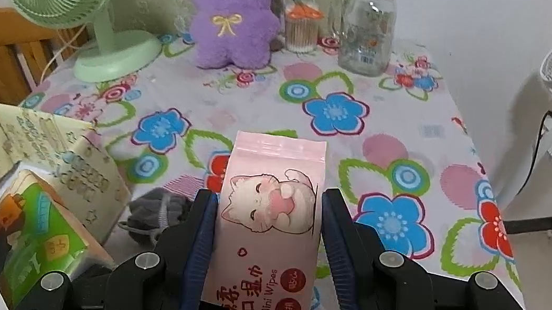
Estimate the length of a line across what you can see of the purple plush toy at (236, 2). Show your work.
Physical size ≈ 11.9 cm
Edge pixels: (194, 4), (271, 1)
Size in the image = √((271 - 194)² + (4 - 1)²) = 77 px
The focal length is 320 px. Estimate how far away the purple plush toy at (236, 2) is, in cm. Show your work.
Depth = focal length × physical size / size in the image = 320 × 11.9 / 77 = 49.5 cm
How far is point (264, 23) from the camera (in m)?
0.473
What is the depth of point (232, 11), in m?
0.457
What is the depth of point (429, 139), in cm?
35.5
